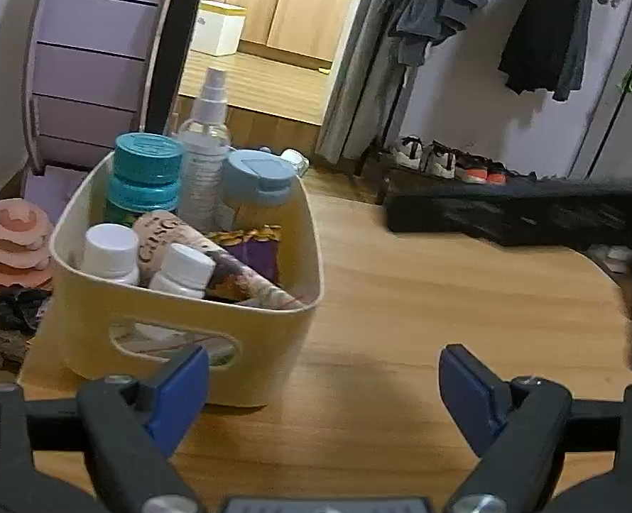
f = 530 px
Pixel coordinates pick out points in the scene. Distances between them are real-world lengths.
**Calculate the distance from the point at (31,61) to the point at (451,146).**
Around 1.774 m.

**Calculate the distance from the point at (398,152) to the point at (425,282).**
Around 1.663 m.

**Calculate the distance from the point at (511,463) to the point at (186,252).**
Around 0.206 m.

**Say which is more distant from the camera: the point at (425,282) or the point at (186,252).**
The farther one is the point at (425,282).

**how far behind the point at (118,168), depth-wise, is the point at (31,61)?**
0.621 m, approximately.

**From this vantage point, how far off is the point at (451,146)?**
I'd estimate 2.241 m.

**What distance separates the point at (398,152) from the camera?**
Roughly 2.041 m from the viewpoint.

